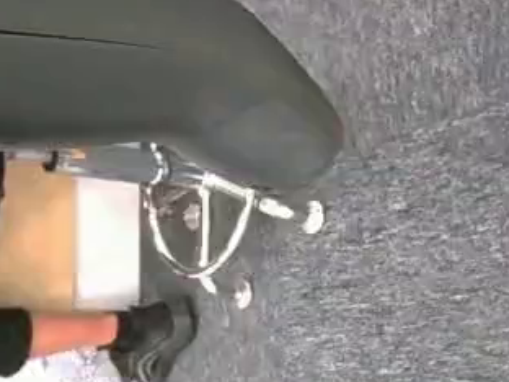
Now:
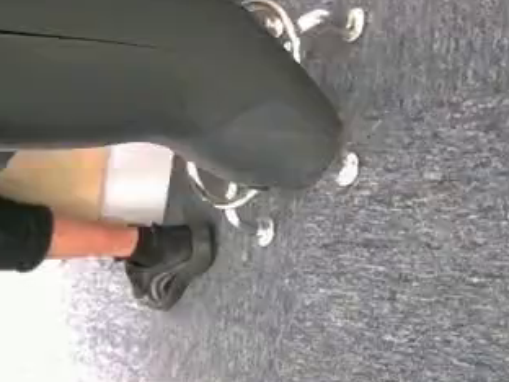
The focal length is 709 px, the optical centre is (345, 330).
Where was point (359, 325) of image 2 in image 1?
[352, 365]
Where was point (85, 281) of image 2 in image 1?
[70, 380]
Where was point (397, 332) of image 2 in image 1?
[391, 364]
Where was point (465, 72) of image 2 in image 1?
[410, 103]
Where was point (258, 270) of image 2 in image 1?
[242, 332]
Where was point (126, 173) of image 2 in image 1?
[95, 266]
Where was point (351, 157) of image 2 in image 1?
[315, 205]
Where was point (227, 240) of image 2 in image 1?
[206, 310]
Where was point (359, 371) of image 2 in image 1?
out of view
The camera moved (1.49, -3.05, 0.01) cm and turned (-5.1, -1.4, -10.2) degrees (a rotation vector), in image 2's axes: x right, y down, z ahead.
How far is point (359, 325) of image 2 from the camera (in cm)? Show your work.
In image 1: (352, 365)
Lens distortion: small
Without the rotation = (352, 365) rotated by (5.1, 1.4, 10.2) degrees = (369, 304)
Parallax in y = 304 − 325 = -21 px
Pixels from centre = 304 − 330 = -26 px
Depth = (focal length × move down − pixels from centre × move ahead) / parallax = (709 × (-3.05) − (-26) × 0.01) / (-21) = (-2162.45 − (-0.26)) / (-21) = -2162.19 / (-21) = 103.0 cm
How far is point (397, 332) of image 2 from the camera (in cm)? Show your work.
In image 1: (391, 364)
Lens distortion: small
Without the rotation = (391, 364) rotated by (5.1, 1.4, 10.2) degrees = (407, 310)
Parallax in y = 310 − 332 = -22 px
Pixels from centre = 310 − 330 = -20 px
Depth = (focal length × move down − pixels from centre × move ahead) / parallax = (709 × (-3.05) − (-20) × 0.01) / (-22) = (-2162.45 − (-0.2)) / (-22) = -2162.25 / (-22) = 98.3 cm
